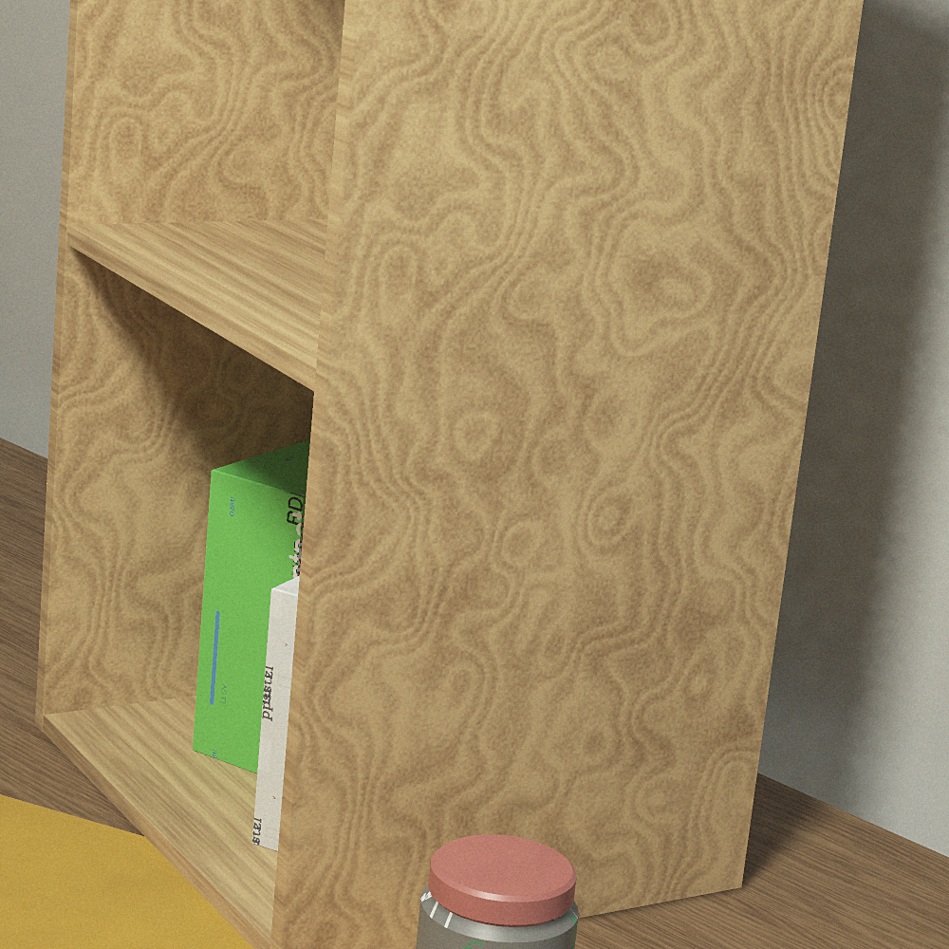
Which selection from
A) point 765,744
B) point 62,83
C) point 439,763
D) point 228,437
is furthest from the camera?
point 62,83

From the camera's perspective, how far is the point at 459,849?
1156 millimetres

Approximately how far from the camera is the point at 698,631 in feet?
4.375

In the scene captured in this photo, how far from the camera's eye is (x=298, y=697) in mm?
1221

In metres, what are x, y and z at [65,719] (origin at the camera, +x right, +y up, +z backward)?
(-0.240, -0.144, -1.510)

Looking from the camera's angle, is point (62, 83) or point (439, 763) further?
point (62, 83)

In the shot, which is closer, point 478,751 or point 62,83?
point 478,751

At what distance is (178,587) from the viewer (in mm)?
1535

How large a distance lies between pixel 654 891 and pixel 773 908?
0.225 ft

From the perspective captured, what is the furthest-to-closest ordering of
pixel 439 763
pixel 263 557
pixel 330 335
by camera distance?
pixel 263 557 → pixel 439 763 → pixel 330 335

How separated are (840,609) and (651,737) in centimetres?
30.3

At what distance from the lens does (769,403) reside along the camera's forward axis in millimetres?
1312

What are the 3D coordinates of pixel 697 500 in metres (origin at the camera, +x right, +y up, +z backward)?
(0.113, -0.013, -1.306)

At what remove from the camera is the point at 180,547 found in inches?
60.11

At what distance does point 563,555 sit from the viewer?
4.177 feet

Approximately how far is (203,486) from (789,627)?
15.29 inches

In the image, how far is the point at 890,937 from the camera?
136.9 cm

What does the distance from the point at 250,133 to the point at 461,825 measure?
0.428m

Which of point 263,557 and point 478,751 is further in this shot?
point 263,557

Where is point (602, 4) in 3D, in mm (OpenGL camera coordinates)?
(59, 217, -1188)

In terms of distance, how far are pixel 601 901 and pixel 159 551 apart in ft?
1.152

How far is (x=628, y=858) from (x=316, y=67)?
484mm

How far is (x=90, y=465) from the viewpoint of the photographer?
1480mm
